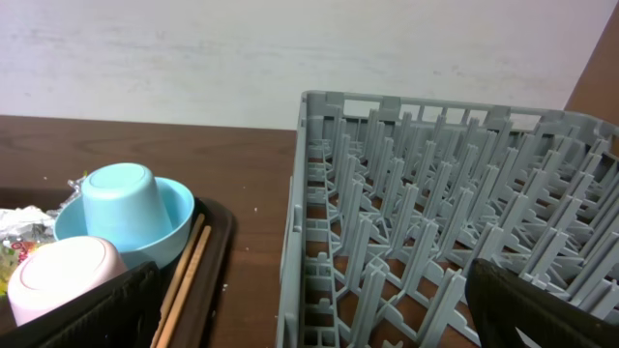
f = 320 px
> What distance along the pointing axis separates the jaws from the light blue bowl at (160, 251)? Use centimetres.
14.6 centimetres
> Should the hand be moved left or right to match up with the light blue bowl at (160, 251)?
left
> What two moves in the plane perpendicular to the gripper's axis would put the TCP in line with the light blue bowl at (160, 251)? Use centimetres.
12.8 centimetres to the left, 10.4 centimetres down
